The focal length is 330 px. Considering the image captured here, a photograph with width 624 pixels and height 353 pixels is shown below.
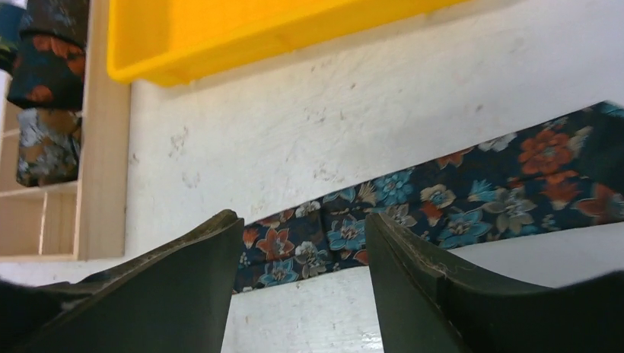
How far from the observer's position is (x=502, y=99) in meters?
0.254

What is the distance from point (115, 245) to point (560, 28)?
463mm

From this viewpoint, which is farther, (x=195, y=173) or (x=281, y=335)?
(x=195, y=173)

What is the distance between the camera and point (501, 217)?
9.39 inches

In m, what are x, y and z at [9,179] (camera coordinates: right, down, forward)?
(-0.372, 0.004, 0.398)

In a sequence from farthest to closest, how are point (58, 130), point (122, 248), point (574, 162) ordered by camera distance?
point (122, 248)
point (58, 130)
point (574, 162)

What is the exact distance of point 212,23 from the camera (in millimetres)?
367

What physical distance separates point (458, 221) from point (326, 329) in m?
0.141

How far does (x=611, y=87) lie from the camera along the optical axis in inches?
9.06

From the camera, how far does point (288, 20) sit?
0.857ft

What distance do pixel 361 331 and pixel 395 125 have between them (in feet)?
0.569

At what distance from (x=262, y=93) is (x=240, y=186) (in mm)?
95

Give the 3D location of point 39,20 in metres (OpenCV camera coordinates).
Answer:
(-0.281, -0.162, 0.334)

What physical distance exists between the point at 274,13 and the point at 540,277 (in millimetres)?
330

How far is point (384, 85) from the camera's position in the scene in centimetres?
29.0

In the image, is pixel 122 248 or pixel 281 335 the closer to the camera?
pixel 281 335

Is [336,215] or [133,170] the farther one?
[133,170]

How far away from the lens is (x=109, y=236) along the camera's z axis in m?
0.360

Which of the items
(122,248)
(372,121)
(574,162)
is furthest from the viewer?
(122,248)

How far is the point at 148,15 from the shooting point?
37.3 centimetres

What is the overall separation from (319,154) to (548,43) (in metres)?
0.197

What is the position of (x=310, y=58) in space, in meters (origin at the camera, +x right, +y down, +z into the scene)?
(-0.002, -0.114, 0.319)

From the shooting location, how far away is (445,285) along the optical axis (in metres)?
0.067
